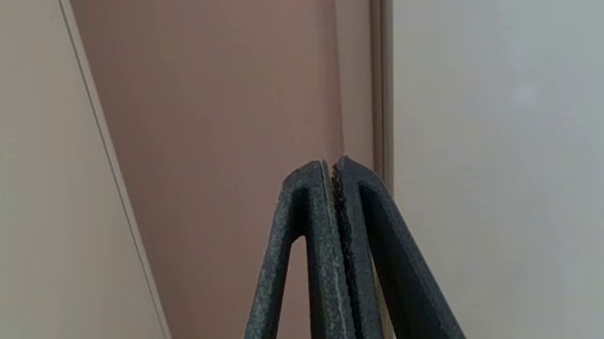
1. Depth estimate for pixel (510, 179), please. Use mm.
approximately 721mm
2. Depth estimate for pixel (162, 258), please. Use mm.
approximately 808mm
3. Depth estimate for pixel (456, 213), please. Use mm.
approximately 744mm
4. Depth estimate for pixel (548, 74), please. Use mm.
approximately 654mm
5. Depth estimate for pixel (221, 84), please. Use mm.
approximately 684mm
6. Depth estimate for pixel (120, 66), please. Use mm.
approximately 670mm
